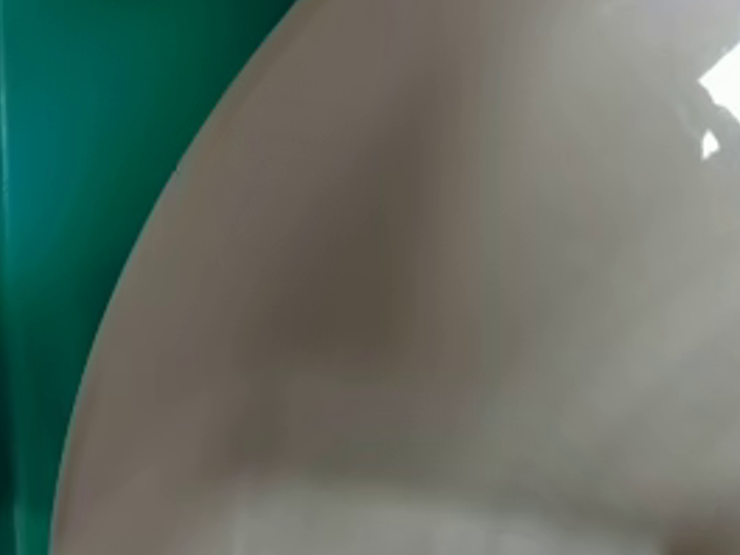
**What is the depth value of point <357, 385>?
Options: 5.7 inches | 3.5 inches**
3.5 inches

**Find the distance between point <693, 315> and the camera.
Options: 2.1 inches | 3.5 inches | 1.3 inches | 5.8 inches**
3.5 inches

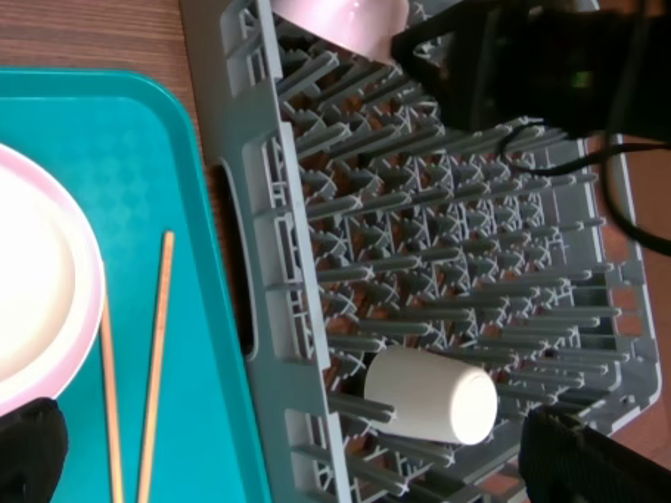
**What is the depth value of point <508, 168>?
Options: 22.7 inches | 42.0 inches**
22.7 inches

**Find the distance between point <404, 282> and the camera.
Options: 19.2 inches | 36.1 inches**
19.2 inches

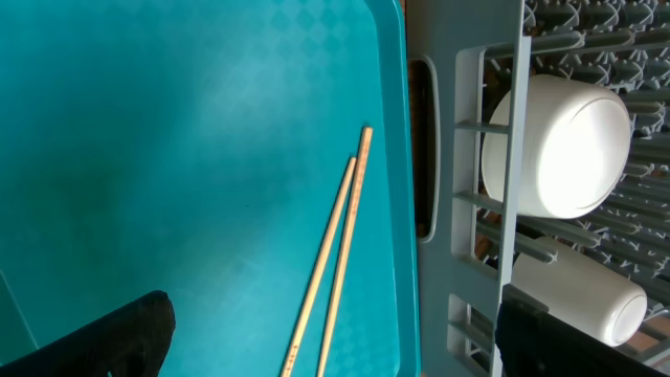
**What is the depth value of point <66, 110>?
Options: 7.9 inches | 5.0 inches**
7.9 inches

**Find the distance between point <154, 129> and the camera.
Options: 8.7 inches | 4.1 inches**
8.7 inches

